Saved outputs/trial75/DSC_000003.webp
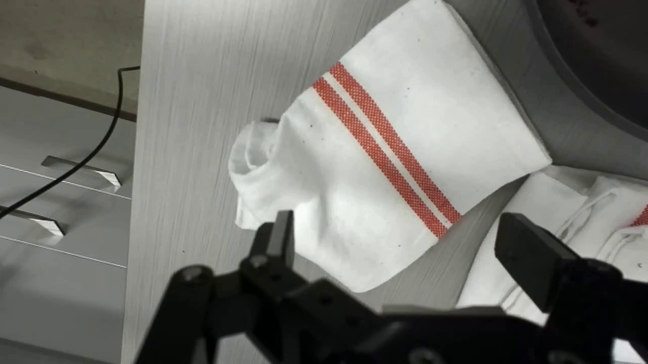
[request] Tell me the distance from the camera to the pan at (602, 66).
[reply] The depth is 226 millimeters.
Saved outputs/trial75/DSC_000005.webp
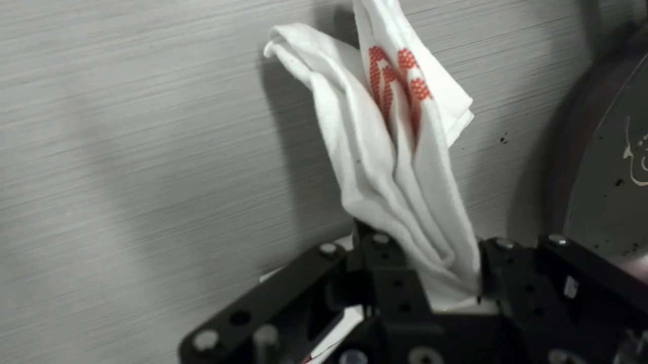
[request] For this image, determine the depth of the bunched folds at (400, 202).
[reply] Approximately 135 millimeters.
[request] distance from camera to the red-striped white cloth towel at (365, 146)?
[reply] Maybe 142 millimeters.
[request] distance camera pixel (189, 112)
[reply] I'd estimate 228 millimeters.
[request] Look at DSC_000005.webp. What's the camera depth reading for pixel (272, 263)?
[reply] Estimated at 282 millimeters.
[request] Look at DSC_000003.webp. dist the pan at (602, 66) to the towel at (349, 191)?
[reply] Looks like 172 millimeters.
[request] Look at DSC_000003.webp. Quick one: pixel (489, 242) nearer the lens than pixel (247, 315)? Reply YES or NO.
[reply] NO.
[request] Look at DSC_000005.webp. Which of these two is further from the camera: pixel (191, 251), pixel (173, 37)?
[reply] Pixel (191, 251) is further away.
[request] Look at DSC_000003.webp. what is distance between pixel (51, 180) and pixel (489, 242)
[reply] It comes to 790 millimeters.
